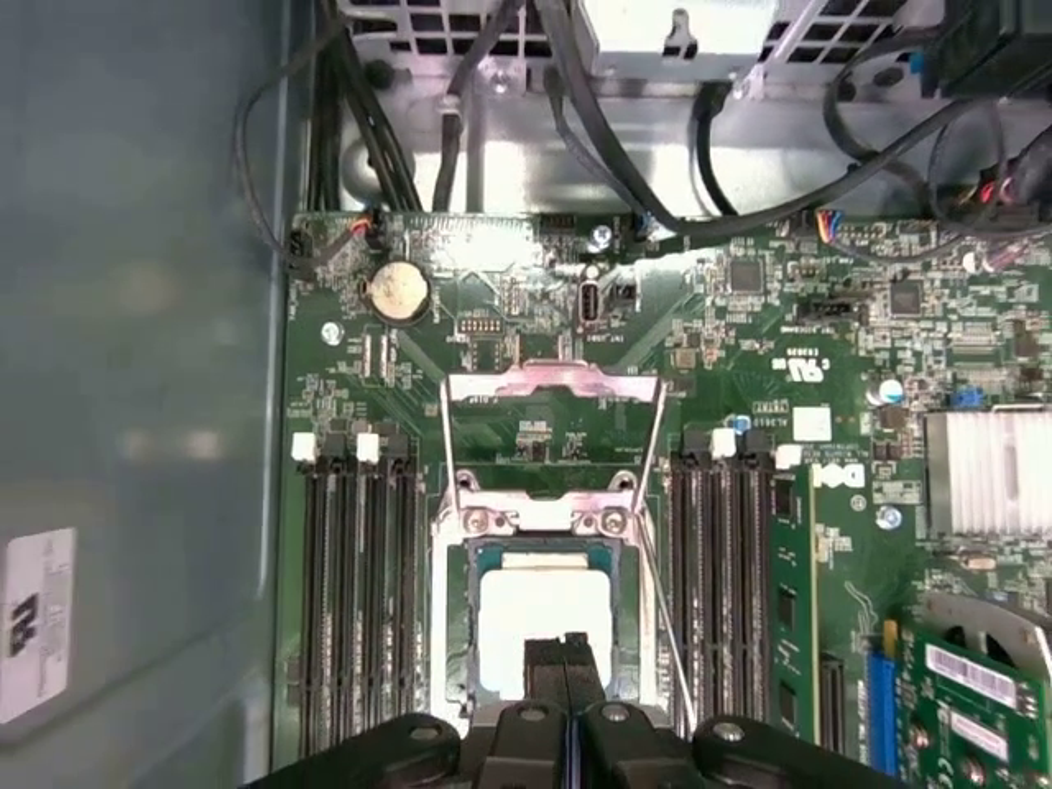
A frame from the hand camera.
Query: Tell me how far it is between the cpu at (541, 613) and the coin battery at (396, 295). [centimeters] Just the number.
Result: 11.7
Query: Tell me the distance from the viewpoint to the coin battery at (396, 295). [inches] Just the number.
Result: 8.8
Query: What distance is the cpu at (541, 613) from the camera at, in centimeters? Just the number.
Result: 21.3
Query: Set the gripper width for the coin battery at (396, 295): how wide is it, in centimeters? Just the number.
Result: 2.2
